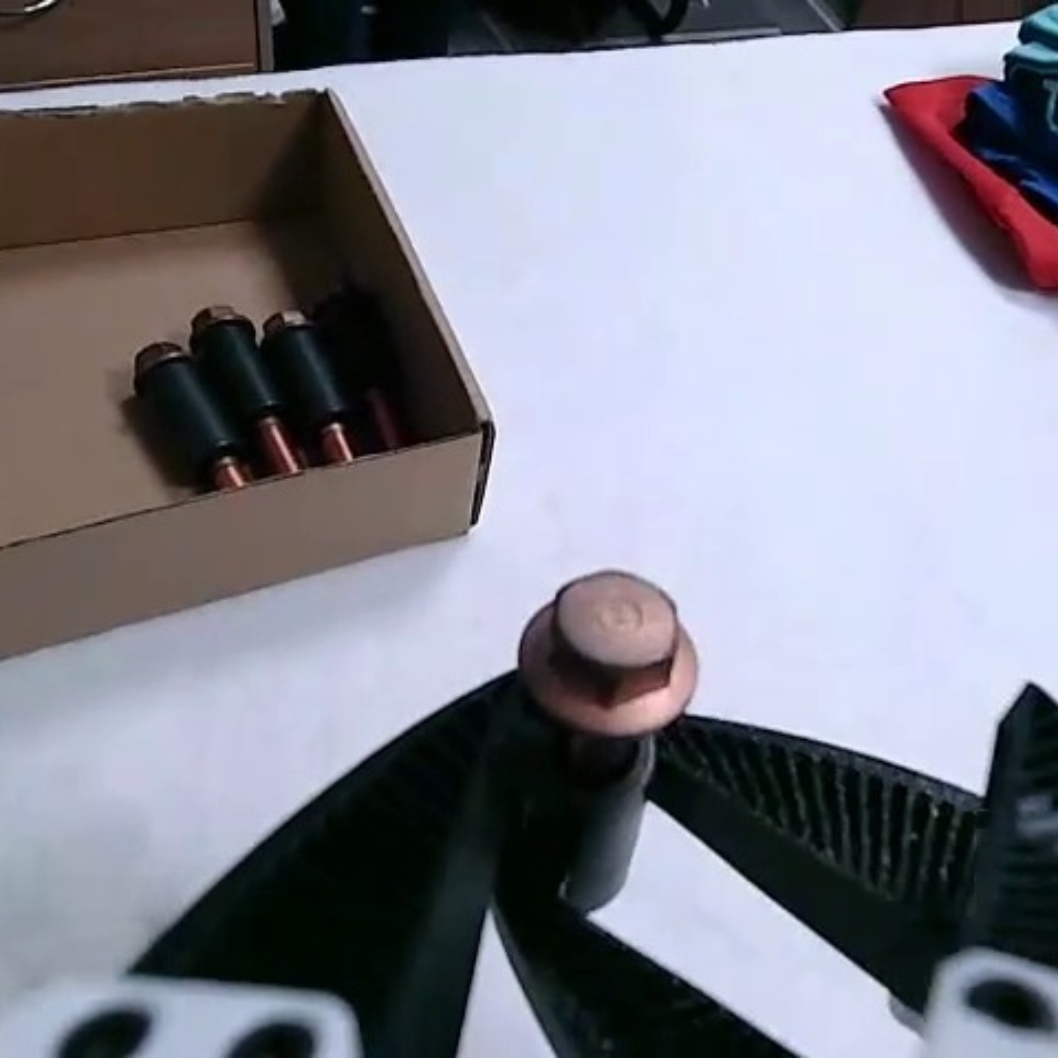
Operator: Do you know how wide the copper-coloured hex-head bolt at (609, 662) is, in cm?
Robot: My estimate is 1.8 cm.
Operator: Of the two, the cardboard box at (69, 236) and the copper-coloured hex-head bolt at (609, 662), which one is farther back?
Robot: The cardboard box is the farther one.
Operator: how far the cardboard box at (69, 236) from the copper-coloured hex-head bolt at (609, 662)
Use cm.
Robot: The distance is about 33.0 cm.
